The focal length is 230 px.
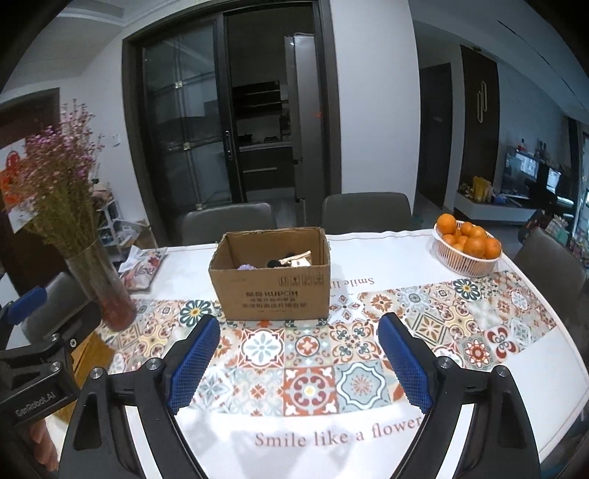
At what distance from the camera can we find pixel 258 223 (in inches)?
31.88

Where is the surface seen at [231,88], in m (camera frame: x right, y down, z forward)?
(-0.469, -1.163, 1.233)

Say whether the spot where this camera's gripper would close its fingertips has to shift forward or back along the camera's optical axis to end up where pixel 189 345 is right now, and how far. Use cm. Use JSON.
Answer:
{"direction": "back", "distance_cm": 4.4}

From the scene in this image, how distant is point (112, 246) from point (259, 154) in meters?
2.48

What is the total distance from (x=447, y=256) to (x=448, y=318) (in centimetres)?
22.5

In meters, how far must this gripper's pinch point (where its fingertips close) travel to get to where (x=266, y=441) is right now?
0.30

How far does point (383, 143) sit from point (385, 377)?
4.800 ft

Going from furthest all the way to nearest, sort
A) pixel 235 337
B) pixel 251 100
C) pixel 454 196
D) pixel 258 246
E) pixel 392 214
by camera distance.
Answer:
pixel 251 100, pixel 454 196, pixel 392 214, pixel 258 246, pixel 235 337

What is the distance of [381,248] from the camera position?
27.85 inches

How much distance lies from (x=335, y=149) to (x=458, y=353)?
54.08 inches

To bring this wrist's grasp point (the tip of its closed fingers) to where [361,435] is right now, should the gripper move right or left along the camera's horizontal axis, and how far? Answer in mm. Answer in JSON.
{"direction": "right", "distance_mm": 100}

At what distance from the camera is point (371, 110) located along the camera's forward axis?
1224 millimetres

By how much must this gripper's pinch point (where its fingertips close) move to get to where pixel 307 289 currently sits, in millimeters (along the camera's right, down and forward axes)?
(17, 33, 307)

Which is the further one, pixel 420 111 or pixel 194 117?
pixel 194 117

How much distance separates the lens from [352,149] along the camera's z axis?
1.38m

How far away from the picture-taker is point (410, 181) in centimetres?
149.6

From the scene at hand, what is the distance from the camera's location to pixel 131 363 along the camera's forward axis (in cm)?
37.8

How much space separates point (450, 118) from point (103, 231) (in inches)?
156.92

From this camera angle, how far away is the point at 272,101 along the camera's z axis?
2.92 metres

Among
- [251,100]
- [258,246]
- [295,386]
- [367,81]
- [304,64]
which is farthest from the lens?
[251,100]

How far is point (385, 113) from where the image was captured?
4.035 feet

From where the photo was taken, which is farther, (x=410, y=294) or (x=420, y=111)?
(x=420, y=111)

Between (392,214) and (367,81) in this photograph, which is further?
(367,81)

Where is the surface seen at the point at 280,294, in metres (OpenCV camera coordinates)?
(-0.035, 0.080, 0.444)

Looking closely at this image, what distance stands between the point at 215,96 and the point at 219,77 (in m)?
0.15

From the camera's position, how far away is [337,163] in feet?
4.74

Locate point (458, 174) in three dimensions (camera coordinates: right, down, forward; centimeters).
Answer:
(201.6, -100.2, 220.3)
